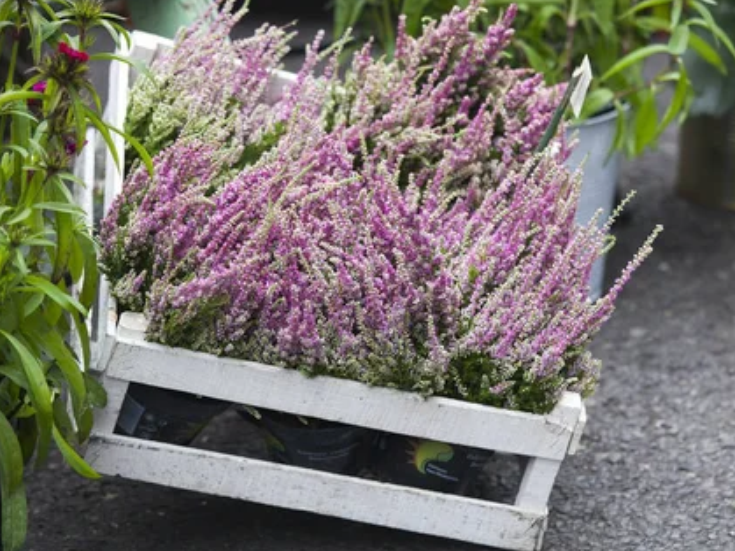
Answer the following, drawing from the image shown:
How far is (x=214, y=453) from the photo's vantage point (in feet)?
6.64

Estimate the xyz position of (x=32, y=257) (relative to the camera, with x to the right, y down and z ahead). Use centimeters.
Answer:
(-45, -2, 182)

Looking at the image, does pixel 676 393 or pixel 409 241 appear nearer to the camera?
pixel 409 241

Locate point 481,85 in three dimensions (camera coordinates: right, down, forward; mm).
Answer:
(203, -340, 2398)

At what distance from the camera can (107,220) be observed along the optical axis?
6.69ft

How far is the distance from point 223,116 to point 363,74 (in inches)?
10.8

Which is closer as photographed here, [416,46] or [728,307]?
[416,46]

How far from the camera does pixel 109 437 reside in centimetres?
199

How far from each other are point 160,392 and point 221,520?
299 mm

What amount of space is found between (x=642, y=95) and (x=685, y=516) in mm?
1110

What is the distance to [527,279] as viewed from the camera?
2019 mm

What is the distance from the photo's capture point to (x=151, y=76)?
6.91 feet

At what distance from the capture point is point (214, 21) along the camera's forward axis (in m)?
2.38

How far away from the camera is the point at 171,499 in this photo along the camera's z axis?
2.27m

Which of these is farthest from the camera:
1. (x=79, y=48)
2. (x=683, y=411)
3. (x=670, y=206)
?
(x=670, y=206)

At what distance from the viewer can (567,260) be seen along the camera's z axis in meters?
2.03

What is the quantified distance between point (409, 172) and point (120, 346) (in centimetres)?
61

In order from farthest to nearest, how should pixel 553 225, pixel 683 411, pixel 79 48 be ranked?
pixel 683 411 > pixel 553 225 > pixel 79 48

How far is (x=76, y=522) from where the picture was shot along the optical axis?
2216 millimetres

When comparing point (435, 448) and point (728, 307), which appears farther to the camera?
point (728, 307)

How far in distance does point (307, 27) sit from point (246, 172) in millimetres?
2151

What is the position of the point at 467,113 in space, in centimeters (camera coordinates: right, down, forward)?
(18, -29, 238)

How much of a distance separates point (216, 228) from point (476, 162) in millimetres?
514
